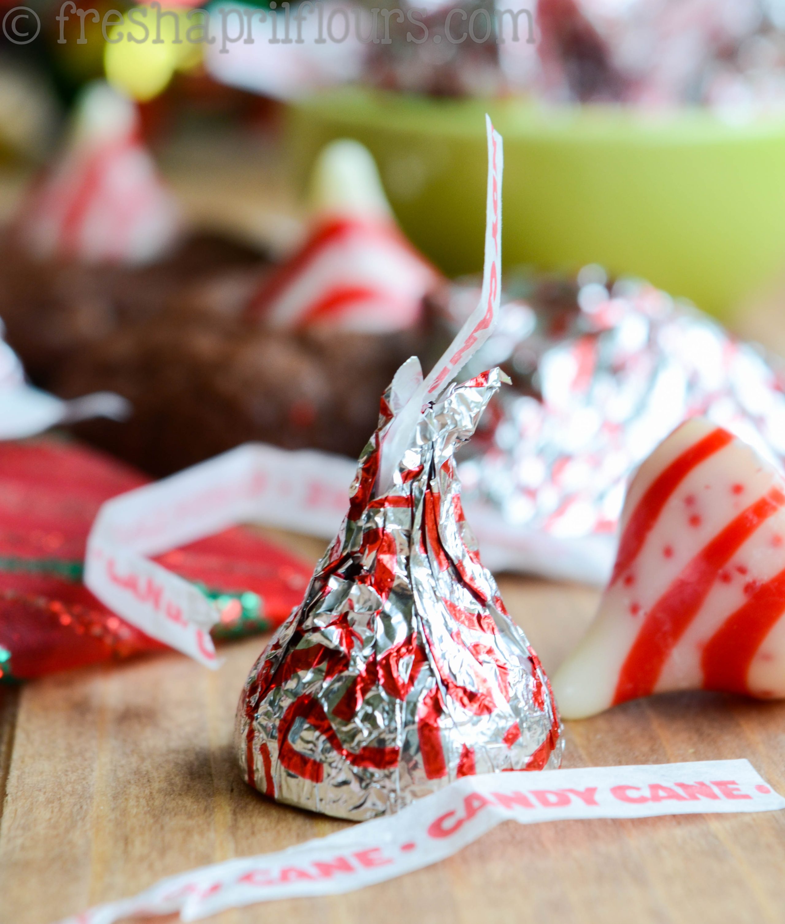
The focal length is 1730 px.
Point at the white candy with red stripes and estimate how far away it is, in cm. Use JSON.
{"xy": [349, 257], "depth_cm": 19.5}
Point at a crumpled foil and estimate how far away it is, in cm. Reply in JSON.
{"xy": [399, 647], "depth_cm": 12.1}
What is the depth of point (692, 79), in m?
0.21
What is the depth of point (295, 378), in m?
0.18
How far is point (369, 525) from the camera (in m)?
0.12
